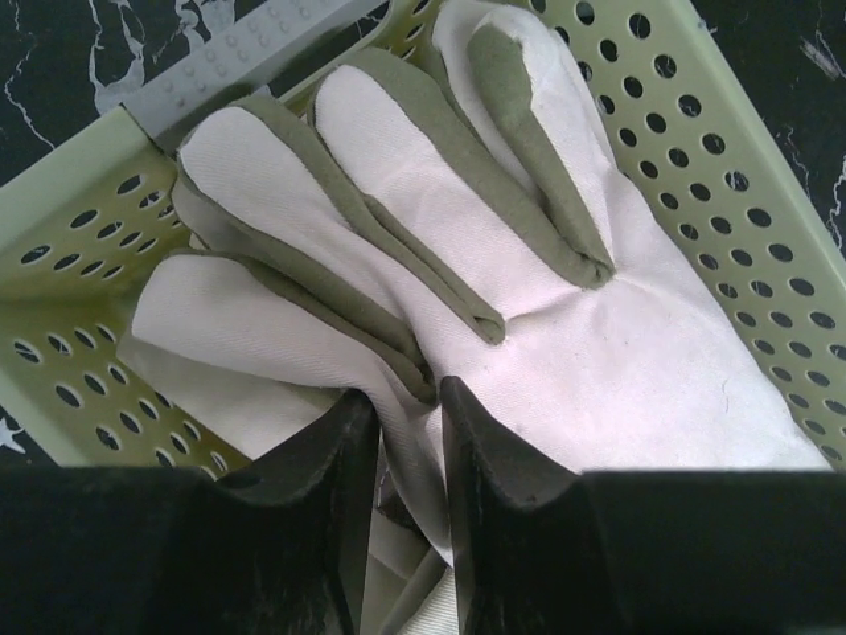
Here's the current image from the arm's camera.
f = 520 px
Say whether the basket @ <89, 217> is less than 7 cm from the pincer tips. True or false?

False

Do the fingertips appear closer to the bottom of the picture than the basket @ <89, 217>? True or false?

True

